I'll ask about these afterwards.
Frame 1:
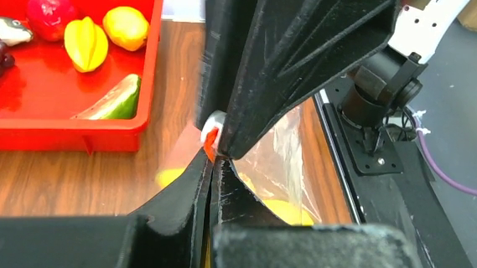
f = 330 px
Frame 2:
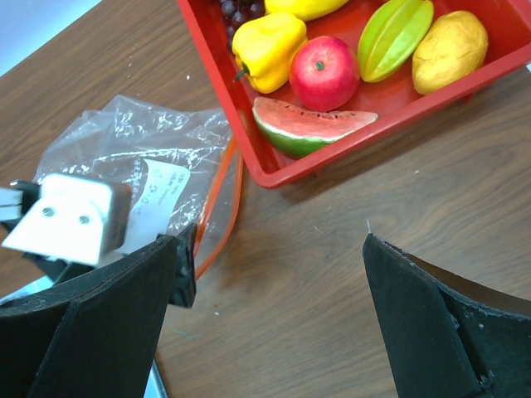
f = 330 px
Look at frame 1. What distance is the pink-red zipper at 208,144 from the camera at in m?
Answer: It's roughly 0.129m from the lens.
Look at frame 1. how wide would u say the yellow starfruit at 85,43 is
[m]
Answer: Probably around 0.066m.
